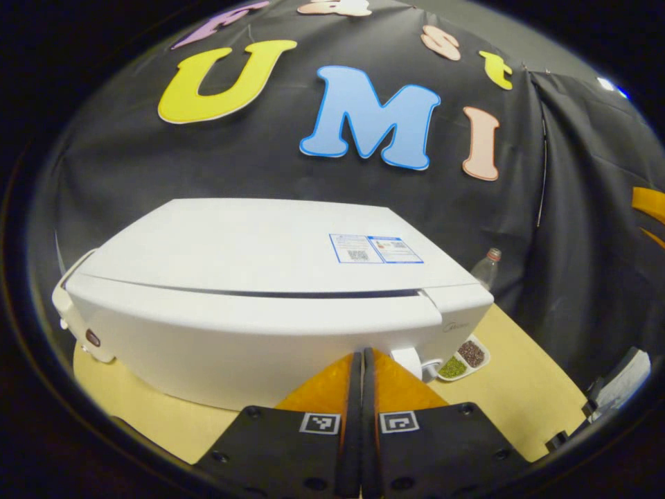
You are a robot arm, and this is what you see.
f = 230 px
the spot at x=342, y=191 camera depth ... 54.7 cm.
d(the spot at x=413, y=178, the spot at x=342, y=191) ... 20.7 cm.
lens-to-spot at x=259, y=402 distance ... 16.9 cm.
